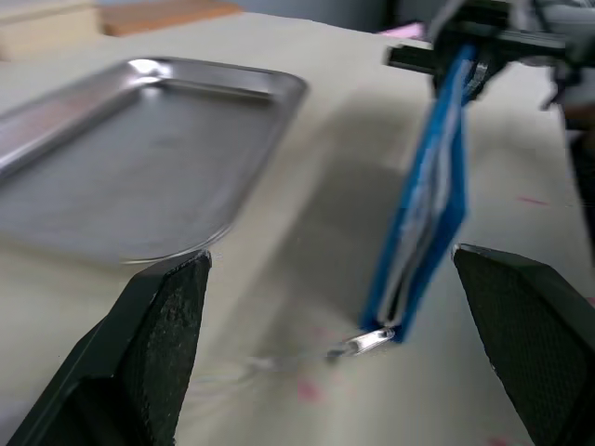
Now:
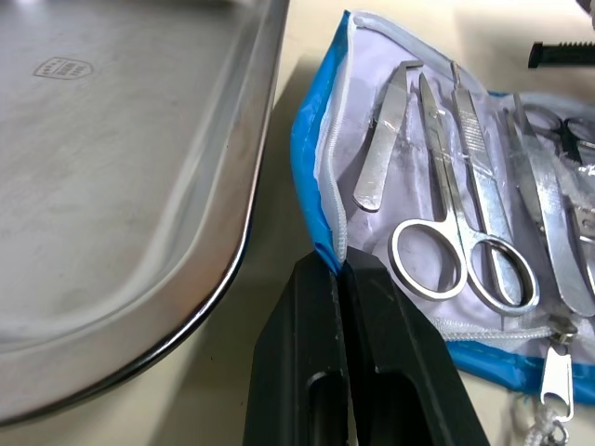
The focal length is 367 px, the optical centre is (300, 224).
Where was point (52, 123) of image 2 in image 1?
[160, 171]
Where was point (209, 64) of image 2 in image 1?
[249, 143]
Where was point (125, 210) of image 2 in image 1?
[189, 214]
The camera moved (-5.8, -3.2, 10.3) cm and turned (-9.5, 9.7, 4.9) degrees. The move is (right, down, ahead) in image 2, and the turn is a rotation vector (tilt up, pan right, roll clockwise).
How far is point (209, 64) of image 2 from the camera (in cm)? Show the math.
Match in image 1: (249, 143)
Lens distortion: small
Corrected for the turn = (249, 143) rotated by (9.5, -9.7, -4.9) degrees = (169, 79)
Parallax in x = 169 - 209 = -40 px
Pixels from centre = 169 - 300 = -131 px
Depth = (focal length · move right - pixels from centre · move ahead) / parallax = (367 · (-5.8) - (-131) · 10.3) / (-40) = (-2128.6 - (-1349.3)) / (-40) = -779.3 / (-40) = 19.5 cm
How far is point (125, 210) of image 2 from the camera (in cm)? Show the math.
Match in image 1: (189, 214)
Lens distortion: small
Corrected for the turn = (189, 214) rotated by (9.5, -9.7, -4.9) degrees = (111, 163)
Parallax in y = 163 - 210 = -47 px
Pixels from centre = 163 - 224 = -61 px
Depth = (focal length · move down - pixels from centre · move ahead) / parallax = (367 · (-3.2) - (-61) · 10.3) / (-47) = (-1174.4 - (-628.3)) / (-47) = -546.1 / (-47) = 11.6 cm
